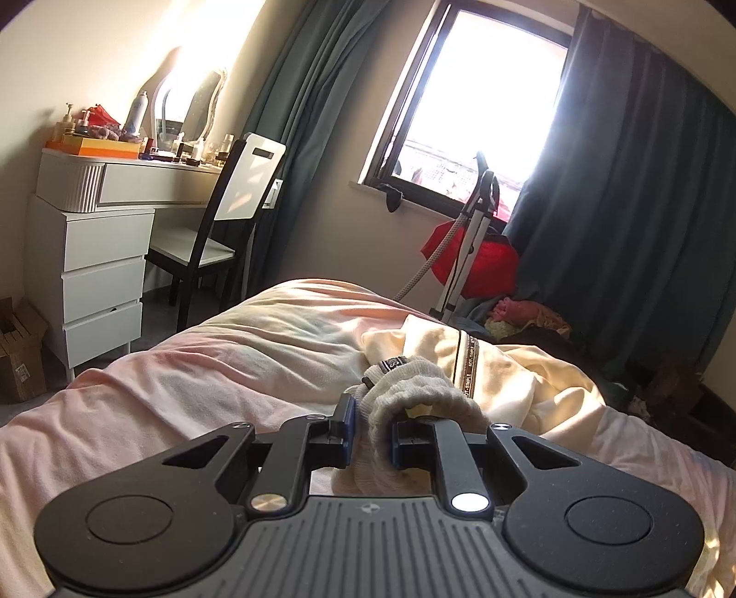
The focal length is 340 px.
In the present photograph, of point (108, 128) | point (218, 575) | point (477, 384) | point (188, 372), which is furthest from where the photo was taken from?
point (108, 128)

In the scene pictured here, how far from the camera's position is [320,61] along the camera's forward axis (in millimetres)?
1438

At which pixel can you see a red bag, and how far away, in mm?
(488, 262), 1299 mm

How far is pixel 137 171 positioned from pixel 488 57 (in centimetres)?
178.4

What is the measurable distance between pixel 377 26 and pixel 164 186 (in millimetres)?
1464

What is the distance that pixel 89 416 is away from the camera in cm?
19.9

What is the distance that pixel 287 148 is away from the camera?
1607 mm

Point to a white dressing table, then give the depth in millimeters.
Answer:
(92,258), 749 millimeters

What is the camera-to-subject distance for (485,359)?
44.4 cm

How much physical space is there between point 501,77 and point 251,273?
1.781m

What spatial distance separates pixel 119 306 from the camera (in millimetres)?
934

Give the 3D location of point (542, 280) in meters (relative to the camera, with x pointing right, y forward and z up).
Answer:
(0.811, 1.491, 0.188)

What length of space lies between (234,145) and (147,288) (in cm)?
95.9

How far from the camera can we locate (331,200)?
5.831 ft

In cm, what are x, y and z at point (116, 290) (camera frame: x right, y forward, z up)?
(-83.9, 89.1, 9.6)

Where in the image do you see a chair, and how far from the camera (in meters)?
[230,198], 1.144 meters

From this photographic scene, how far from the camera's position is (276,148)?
48.23 inches

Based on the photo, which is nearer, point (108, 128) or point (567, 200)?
point (108, 128)

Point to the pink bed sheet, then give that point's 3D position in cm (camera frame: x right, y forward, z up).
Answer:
(207, 368), at (-17.0, 32.4, -5.0)

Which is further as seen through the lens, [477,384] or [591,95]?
[591,95]

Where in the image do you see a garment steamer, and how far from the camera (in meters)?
(469, 239), 1.146 meters

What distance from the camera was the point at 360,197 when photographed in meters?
1.737

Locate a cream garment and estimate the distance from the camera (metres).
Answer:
(506, 368), 0.430 metres
